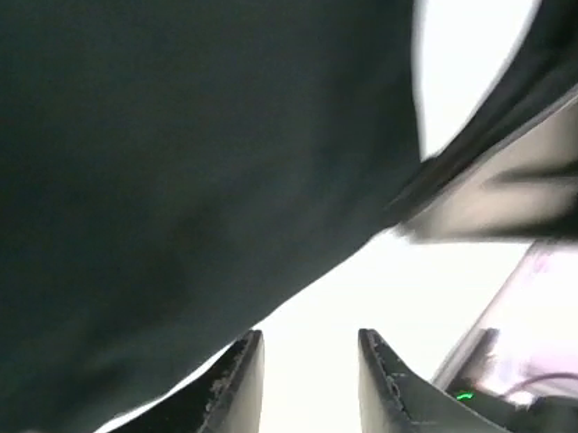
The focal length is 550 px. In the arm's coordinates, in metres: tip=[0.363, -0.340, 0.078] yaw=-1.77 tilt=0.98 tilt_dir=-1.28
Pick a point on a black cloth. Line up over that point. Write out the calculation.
Black cloth: pixel (131, 139)
Where the gripper would land: (165, 276)
Error right in the picture: about -0.005 m
Error up in the picture: about 0.047 m
Picture right, in the arm's axes = (cos(yaw), sin(yaw)) = (cos(-1.77), sin(-1.77)) = (-0.198, -0.980)
Picture up, in the arm's axes = (-sin(yaw), cos(yaw)) = (0.980, -0.198)
Move = error right * picture right + error up * picture up = -0.005 * (-0.198, -0.980) + 0.047 * (0.980, -0.198) = (0.047, -0.004) m
Target = tip + move = (0.363, -0.340) + (0.047, -0.004) = (0.410, -0.344) m
Length of the move = sqrt(0.047^2 + (-0.004)^2) = 0.047 m
Lined up before the move (within 0.02 m)? 0.047 >= 0.02, so no
